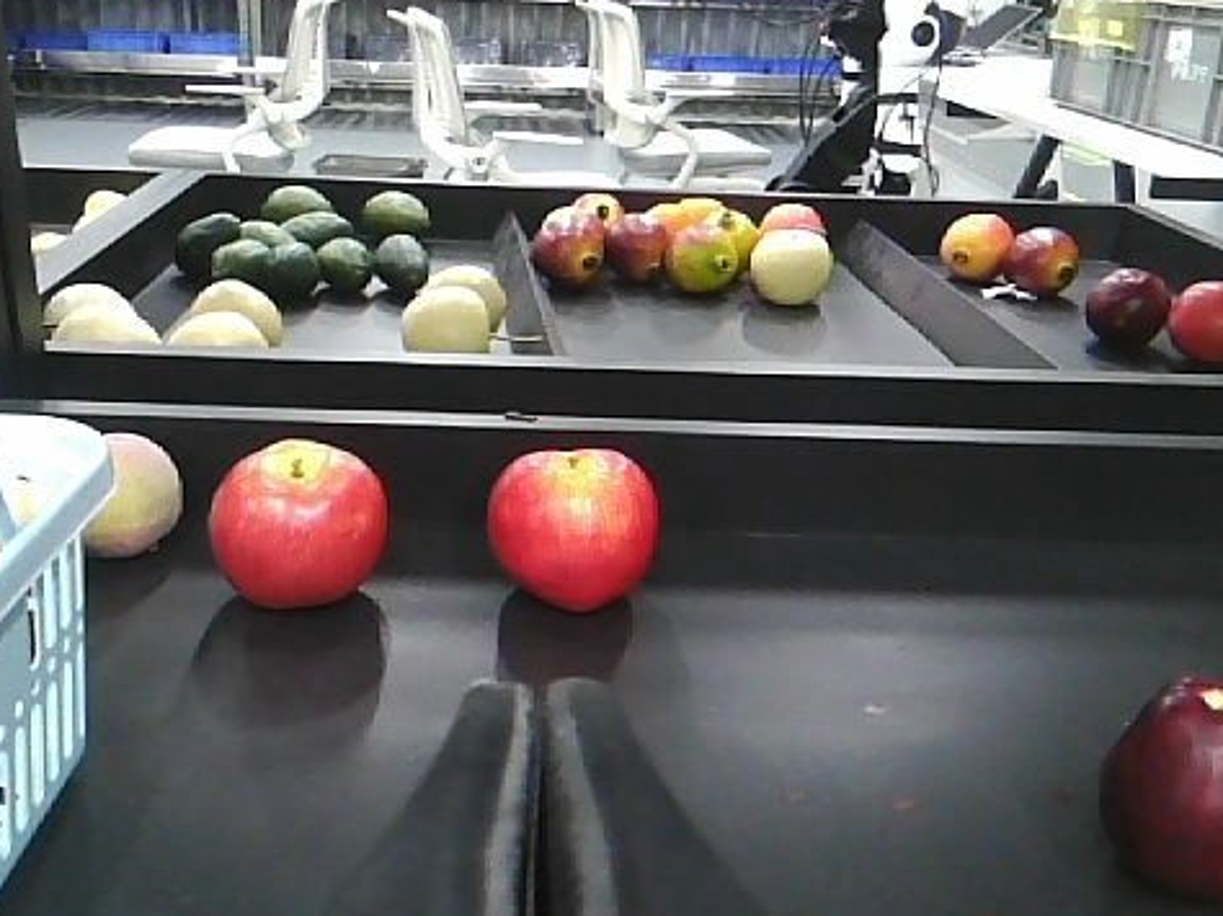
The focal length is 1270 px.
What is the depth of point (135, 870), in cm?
51.8
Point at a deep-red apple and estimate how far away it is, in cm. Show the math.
Position in the image: (574, 512)
Opposite edges: (488, 530), (656, 530)
Span in the image = 656 - 488 = 168 px
Actual span ≈ 9.5 cm
Distance from the camera = focal length · actual span / span in the image = 1270 · 9.5 / 168 = 71.8 cm
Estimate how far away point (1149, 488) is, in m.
0.822
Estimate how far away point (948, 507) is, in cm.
83.0
